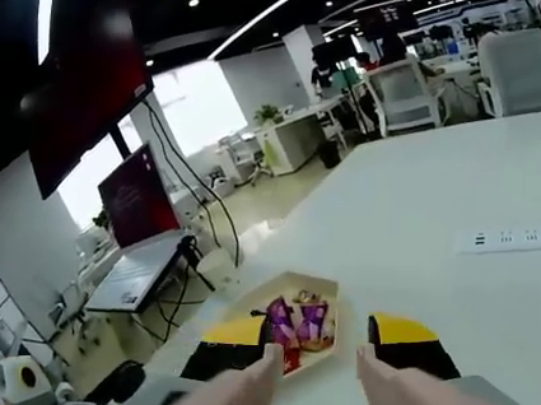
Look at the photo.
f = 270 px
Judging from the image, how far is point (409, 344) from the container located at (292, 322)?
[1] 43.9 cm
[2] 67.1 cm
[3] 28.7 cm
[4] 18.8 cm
3
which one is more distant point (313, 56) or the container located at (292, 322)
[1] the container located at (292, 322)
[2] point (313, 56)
2
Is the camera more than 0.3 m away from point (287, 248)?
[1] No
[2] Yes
2
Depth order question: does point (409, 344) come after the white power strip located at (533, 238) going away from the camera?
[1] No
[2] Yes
1
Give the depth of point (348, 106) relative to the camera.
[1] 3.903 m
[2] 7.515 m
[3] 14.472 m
1
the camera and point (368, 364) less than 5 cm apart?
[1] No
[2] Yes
1
